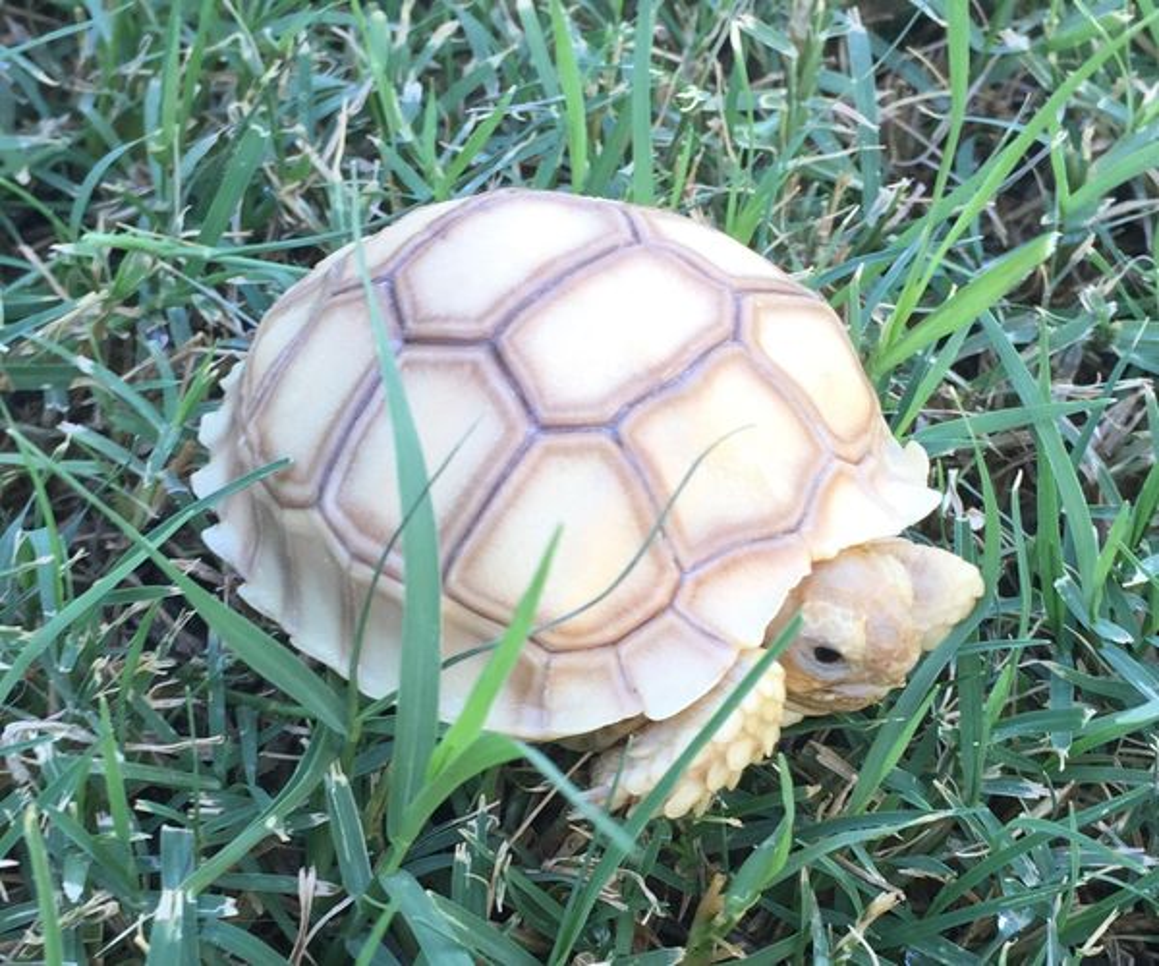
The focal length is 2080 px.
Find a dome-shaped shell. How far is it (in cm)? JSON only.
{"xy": [547, 439], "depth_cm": 17.0}
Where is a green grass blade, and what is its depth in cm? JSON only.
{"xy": [414, 588], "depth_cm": 15.3}
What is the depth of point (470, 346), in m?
0.173
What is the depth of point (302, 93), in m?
0.223
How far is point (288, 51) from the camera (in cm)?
22.5
